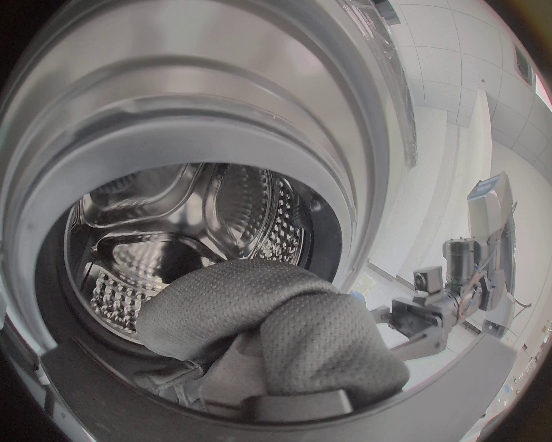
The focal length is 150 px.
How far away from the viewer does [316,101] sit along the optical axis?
6.6 cm

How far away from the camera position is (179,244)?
0.326 meters

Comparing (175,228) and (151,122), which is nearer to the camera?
(151,122)

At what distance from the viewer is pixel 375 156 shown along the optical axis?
120 millimetres

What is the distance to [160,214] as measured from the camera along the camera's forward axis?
270 millimetres

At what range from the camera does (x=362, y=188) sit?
13.4cm

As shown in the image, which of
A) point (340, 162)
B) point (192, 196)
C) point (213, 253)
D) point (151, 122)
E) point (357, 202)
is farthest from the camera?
point (213, 253)

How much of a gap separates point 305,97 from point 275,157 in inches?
1.55

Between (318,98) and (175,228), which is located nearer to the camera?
(318,98)

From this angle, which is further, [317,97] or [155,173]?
[155,173]

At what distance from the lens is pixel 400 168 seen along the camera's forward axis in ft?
0.550

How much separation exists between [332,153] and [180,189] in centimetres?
29.7

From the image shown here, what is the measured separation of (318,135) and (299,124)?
0.66 inches

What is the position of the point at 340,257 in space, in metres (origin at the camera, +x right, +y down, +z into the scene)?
(0.071, 0.041, 0.156)

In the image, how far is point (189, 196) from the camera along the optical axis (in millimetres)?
290

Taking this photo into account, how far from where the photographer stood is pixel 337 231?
0.437 feet

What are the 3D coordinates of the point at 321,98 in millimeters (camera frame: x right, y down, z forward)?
(26, -68, 67)

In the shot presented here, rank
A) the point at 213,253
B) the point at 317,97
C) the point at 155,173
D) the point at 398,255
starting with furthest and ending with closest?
1. the point at 398,255
2. the point at 213,253
3. the point at 155,173
4. the point at 317,97

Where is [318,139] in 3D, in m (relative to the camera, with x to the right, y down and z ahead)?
(0.025, -0.048, 0.079)

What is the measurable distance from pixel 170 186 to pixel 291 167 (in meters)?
0.296

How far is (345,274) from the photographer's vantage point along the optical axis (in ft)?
0.735

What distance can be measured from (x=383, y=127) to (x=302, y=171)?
0.105 meters

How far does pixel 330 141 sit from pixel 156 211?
13.18 inches
